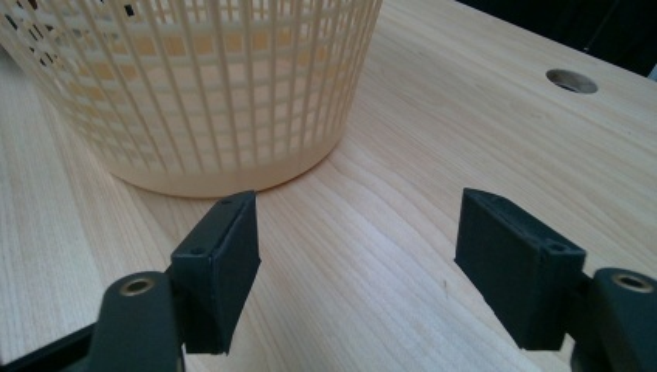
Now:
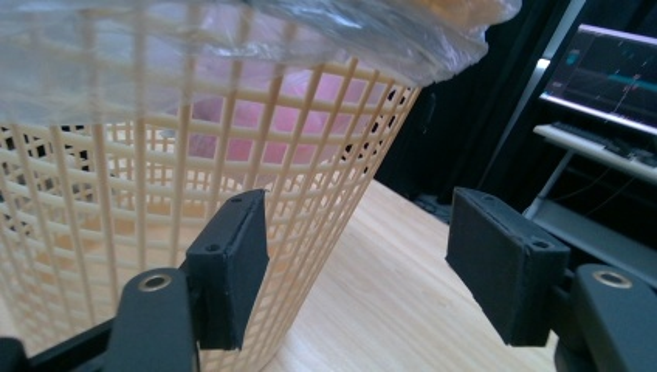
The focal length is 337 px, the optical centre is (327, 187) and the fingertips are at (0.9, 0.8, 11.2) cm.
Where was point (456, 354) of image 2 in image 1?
[550, 162]
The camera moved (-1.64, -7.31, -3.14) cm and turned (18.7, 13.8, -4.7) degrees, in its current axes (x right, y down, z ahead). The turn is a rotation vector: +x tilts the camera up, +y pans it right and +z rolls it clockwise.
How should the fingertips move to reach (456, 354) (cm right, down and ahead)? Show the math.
Match in image 1: (550, 162)
Lens distortion: small
Without the rotation = (550, 162) rotated by (-18.7, -13.8, 4.7) degrees = (450, 285)
Shift in y = 285 − 354 = -69 px
Pixels from centre = 285 − 187 = 98 px
Depth = (focal length × move down − pixels from centre × move ahead) / shift = (337 × (-7.31) − 98 × (-3.14)) / (-69) = (-2463.47 − (-307.72)) / (-69) = -2155.75 / (-69) = 31.2 cm
Right of the camera ≈ 12.1 cm
Down from the camera ≈ 15.6 cm
Offset = (right, down, depth) − fingertips = (12.1, 15.6, 31.2) − (0.9, 0.8, 11.2) = (11.2, 14.8, 20.0) cm
Between the fingers? no
